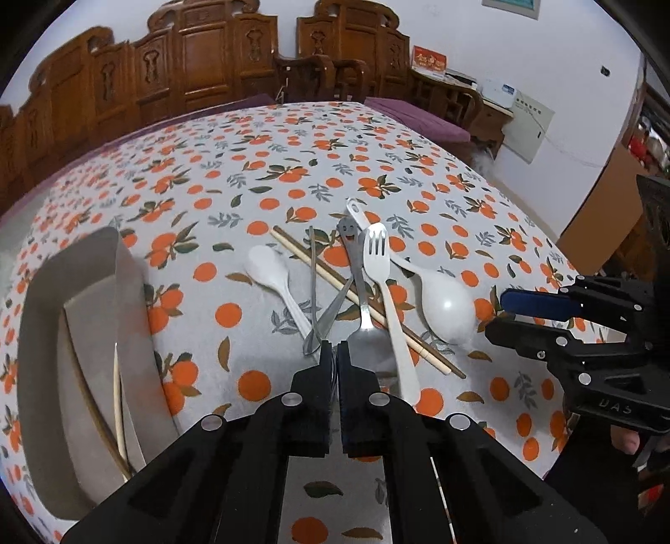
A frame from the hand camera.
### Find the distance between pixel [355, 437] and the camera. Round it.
Looks like 7cm.

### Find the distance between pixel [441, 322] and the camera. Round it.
Looks like 18cm.

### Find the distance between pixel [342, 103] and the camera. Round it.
Looks like 58cm.

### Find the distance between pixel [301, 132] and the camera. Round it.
Looks like 40cm.

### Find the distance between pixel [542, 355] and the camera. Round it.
Looks like 10cm.

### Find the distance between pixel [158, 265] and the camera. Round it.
Looks like 19cm.

